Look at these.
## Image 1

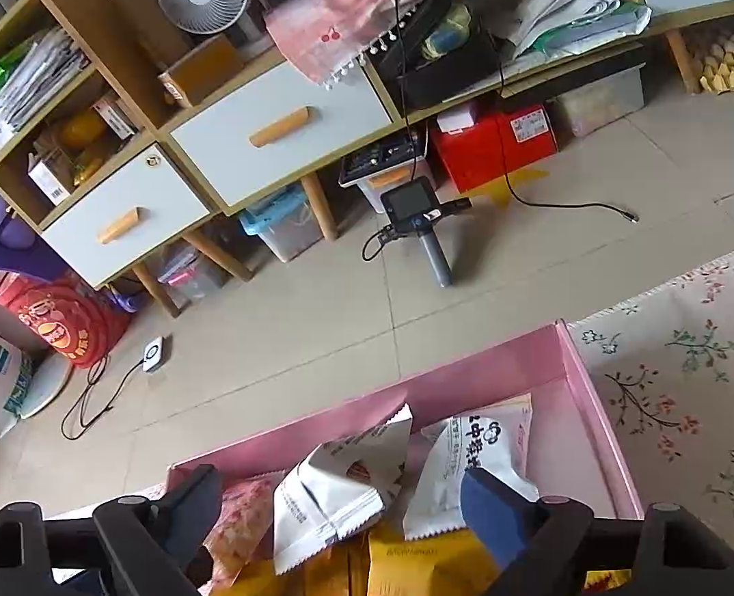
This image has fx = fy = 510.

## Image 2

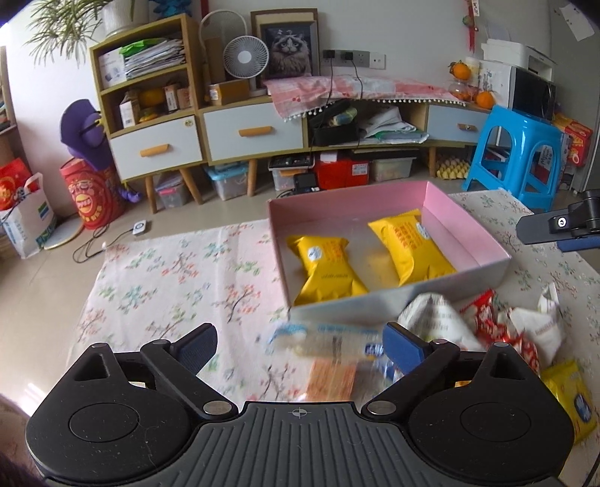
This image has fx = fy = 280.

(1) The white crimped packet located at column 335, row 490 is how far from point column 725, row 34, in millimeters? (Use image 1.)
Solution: 1314
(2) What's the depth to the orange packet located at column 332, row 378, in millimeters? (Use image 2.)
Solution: 203
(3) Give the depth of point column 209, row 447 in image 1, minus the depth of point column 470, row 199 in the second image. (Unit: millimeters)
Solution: 405
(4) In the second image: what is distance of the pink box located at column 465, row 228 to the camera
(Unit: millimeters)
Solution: 326
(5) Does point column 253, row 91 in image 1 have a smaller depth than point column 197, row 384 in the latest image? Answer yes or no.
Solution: No.
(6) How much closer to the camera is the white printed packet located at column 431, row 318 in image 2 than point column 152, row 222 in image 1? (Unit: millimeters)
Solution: 773
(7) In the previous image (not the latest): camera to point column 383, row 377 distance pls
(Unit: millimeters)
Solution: 782
